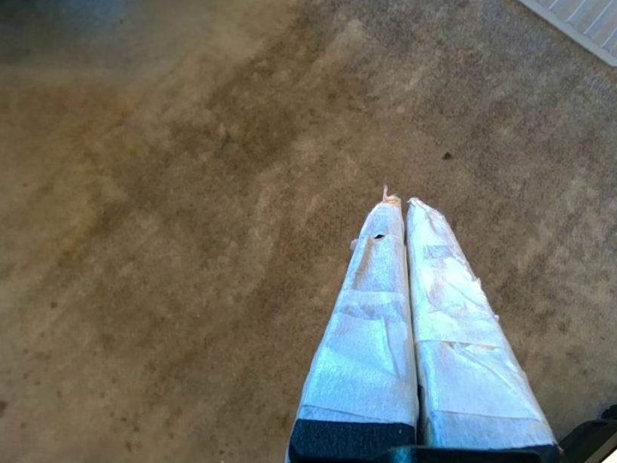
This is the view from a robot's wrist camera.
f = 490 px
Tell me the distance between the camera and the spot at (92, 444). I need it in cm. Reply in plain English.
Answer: Its depth is about 61.4 cm.
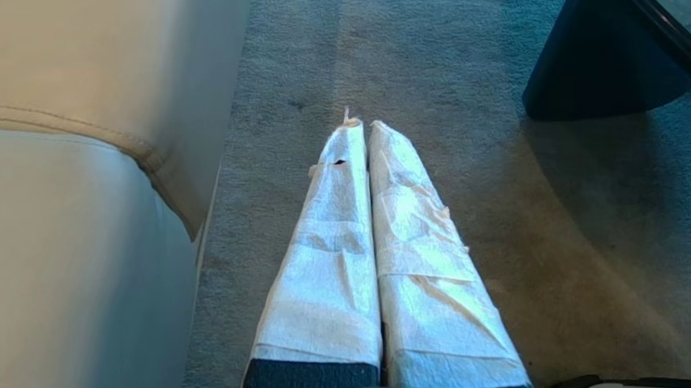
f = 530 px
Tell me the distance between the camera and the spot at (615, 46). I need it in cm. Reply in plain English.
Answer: Its depth is about 61.0 cm.
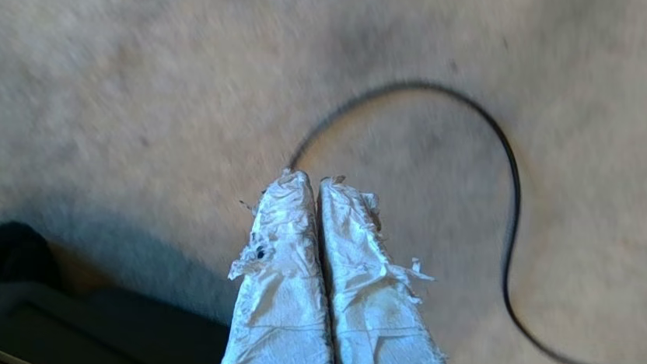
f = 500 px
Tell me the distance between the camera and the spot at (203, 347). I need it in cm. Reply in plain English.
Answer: Its depth is about 42.0 cm.
